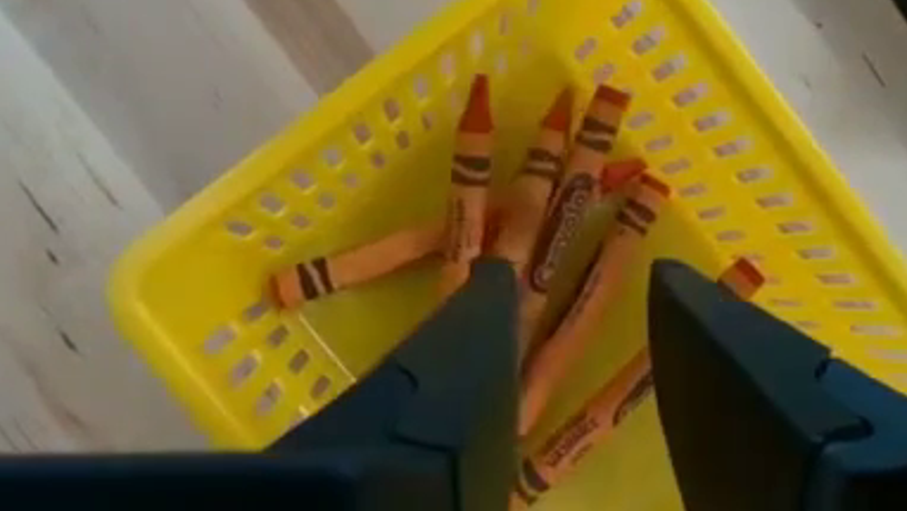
Prompt: Checking alignment with the yellow tray located at 343,245: does the arm go left or right? Answer in a sentence.
Response: To reach the yellow tray located at 343,245, the hand has to go left.

Prompt: hand lined up w/ the crayons located at 556,245 to within 40 millimetres?
Response: yes

Prompt: What is the forward (approach-axis) distance from the jaw tips to the yellow tray located at 343,245? Answer in a sentence.
Response: Counting only the direction the gripper points, the yellow tray located at 343,245 is ahead of the jaw tips by 65 millimetres.

